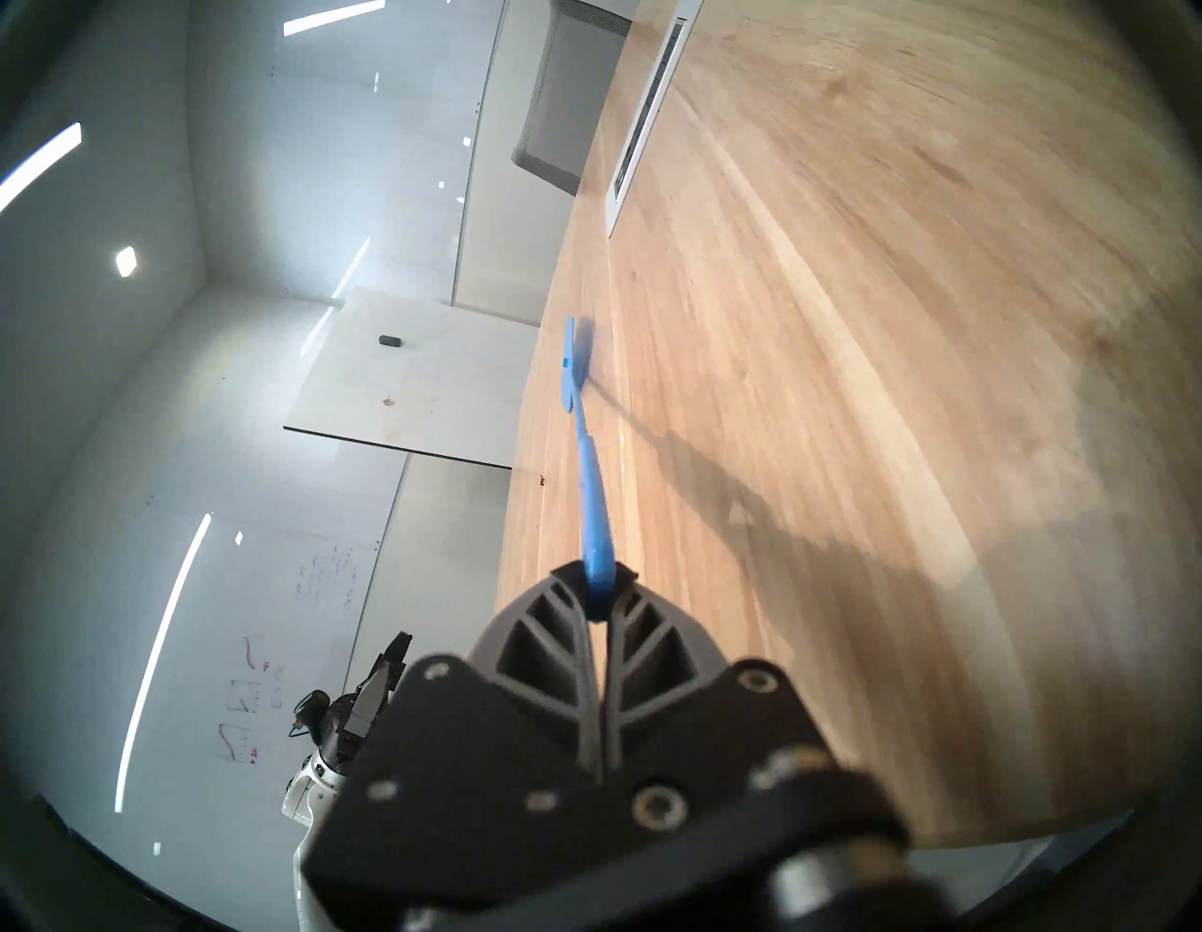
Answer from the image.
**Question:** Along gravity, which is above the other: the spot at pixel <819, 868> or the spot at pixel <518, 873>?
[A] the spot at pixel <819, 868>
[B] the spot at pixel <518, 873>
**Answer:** B

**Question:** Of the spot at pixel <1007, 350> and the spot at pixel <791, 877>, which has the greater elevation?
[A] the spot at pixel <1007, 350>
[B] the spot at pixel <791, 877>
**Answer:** B

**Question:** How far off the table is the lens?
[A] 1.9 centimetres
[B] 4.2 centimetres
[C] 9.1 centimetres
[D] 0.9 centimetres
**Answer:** C

